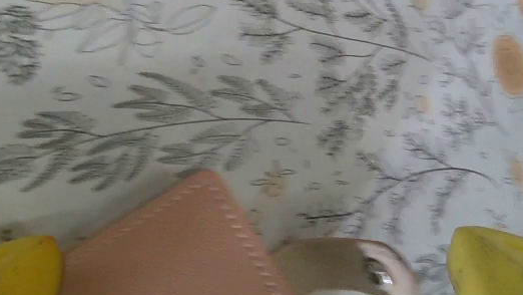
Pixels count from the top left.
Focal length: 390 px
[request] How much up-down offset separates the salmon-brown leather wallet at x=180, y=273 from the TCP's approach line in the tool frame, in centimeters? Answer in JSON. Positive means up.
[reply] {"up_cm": -1.6}
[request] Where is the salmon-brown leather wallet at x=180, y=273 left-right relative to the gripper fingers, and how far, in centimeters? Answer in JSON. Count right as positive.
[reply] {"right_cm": -2.0}
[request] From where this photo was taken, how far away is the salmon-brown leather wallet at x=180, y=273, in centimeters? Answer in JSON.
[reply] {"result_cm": 10.7}
